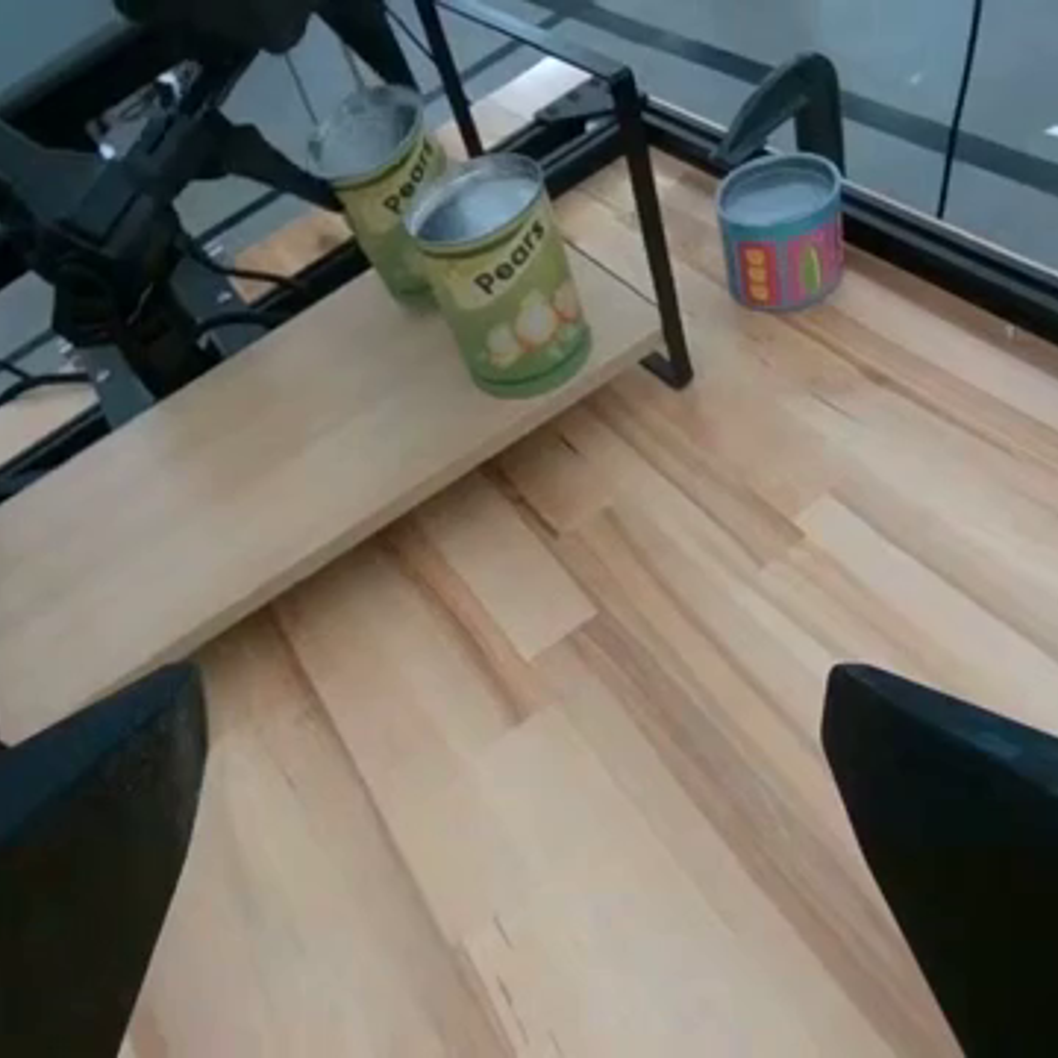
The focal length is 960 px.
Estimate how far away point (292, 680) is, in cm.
49.2
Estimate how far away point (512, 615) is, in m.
0.47
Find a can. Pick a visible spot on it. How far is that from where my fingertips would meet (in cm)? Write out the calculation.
Where the fingertips would meet: at (531, 699), depth ≈ 10.9 cm
Can: at (483, 221), depth ≈ 43.1 cm
Forward = object depth − fingertip depth = 43.1 − 10.9 = 32.2 cm
Right of the fingertips ≈ 1.0 cm
Down from the fingertips ≈ -16.1 cm
Total distance = √(forward² + right² + down²) = √(32.2² + 1.0² + (-16.1)²) = 36.0 cm
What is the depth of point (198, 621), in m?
0.48
